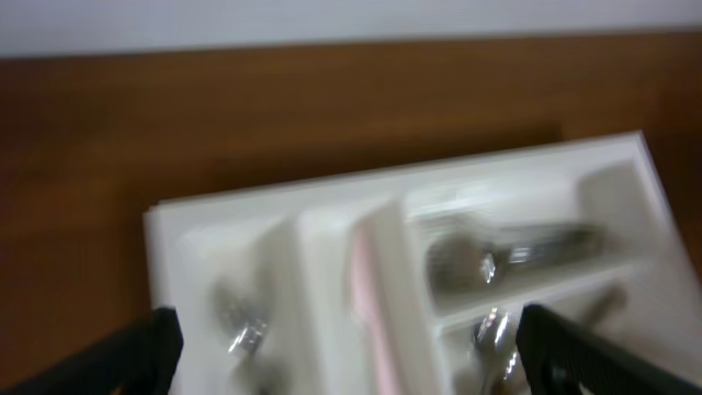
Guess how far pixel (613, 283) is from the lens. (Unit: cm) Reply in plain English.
Measured from the camera, pixel (613, 283) is 34.9 centimetres away.
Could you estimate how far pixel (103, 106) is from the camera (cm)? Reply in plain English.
Pixel (103, 106) is at a depth of 29.7 centimetres.
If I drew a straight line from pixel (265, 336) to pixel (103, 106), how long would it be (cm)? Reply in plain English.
Between pixel (265, 336) and pixel (103, 106), the distance is 23.4 centimetres.
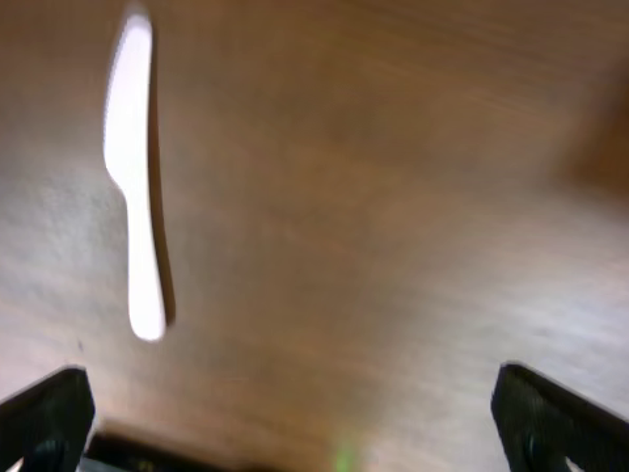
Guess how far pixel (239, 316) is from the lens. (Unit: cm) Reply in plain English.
Measured from the camera, pixel (239, 316) is 24.4 centimetres away.
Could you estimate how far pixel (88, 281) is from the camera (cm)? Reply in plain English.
Pixel (88, 281) is at a depth of 24.5 centimetres.
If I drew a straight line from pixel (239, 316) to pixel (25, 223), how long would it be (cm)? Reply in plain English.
Between pixel (239, 316) and pixel (25, 223), the distance is 13.1 centimetres.
